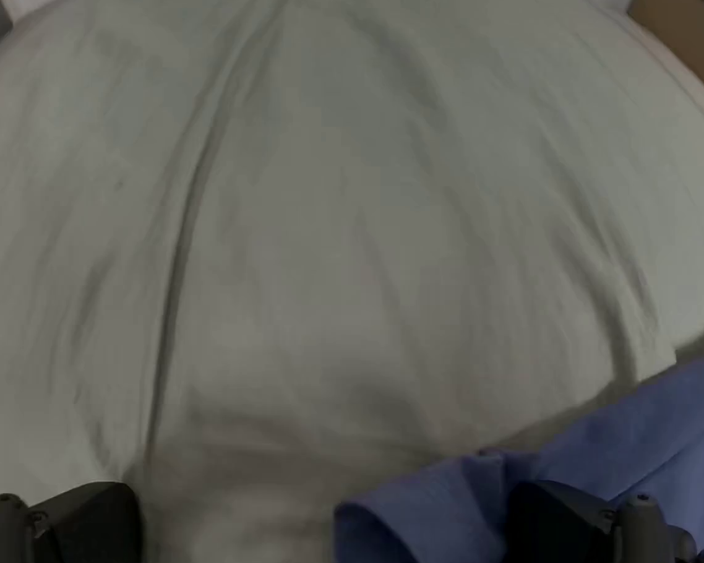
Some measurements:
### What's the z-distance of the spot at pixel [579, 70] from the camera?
4.3 in

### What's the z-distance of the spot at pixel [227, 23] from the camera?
4.4 in

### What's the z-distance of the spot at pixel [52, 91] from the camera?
4.0 in

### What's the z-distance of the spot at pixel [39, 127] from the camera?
3.5 in

